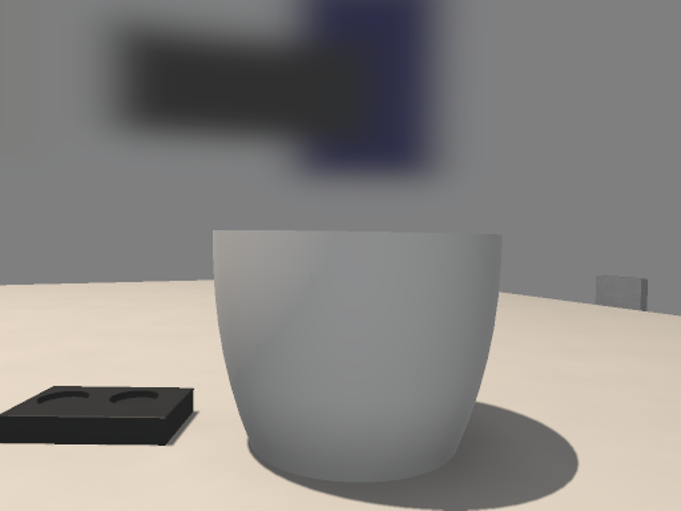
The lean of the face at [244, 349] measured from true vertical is 10°.
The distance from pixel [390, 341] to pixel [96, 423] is 16.8 centimetres.
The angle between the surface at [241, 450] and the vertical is 90°.
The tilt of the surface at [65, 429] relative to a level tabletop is 90°.
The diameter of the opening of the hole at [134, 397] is 2.8 centimetres.
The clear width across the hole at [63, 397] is 2.8 centimetres.
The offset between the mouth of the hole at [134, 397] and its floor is 0.4 centimetres.
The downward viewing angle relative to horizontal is 2°.
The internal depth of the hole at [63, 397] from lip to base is 0.4 centimetres.
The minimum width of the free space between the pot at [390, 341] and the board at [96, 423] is 3.6 centimetres.
